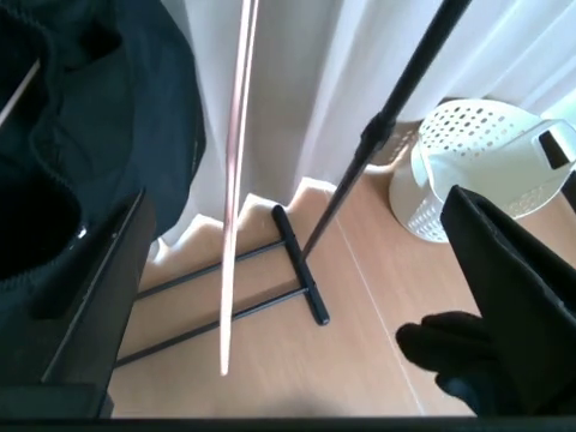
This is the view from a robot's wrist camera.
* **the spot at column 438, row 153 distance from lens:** 56.1 inches
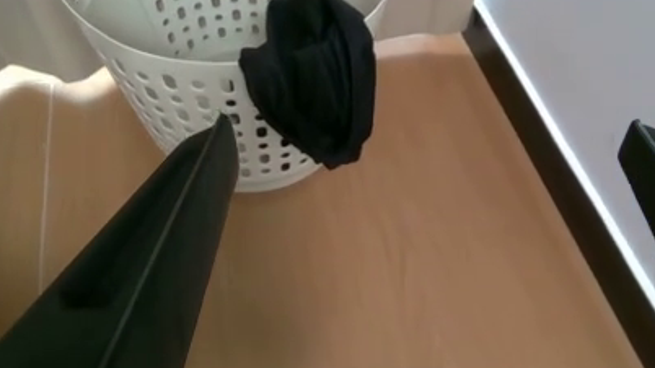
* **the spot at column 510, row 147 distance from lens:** 38.3 inches
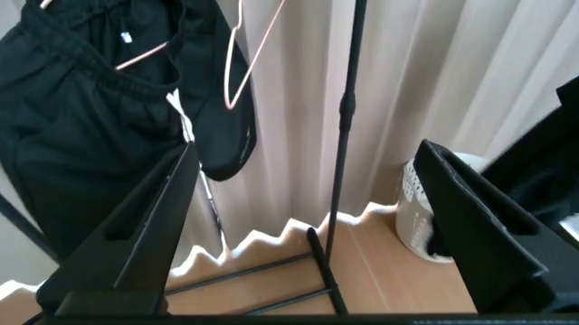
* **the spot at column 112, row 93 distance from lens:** 15.8 inches
